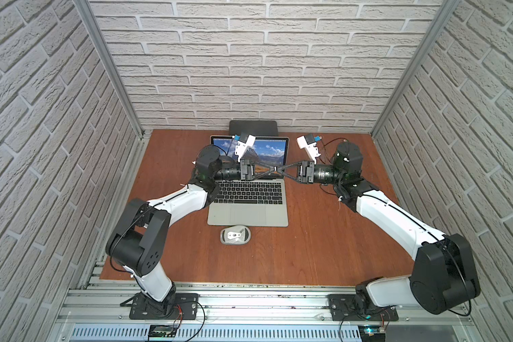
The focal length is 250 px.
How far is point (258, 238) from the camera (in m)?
0.898
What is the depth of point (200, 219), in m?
0.946
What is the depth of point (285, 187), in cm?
102.9
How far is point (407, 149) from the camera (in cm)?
102.7
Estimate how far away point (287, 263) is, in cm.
84.3
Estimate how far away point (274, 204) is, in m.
0.973
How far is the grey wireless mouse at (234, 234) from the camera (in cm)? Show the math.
Endpoints: (219, 234), (250, 234)
True size ≈ 11.3 cm
Size in the image = 250 - 219 = 31 px
Depth = focal length · true size / size in the image = 250 · 11.3 / 31 = 91.1 cm
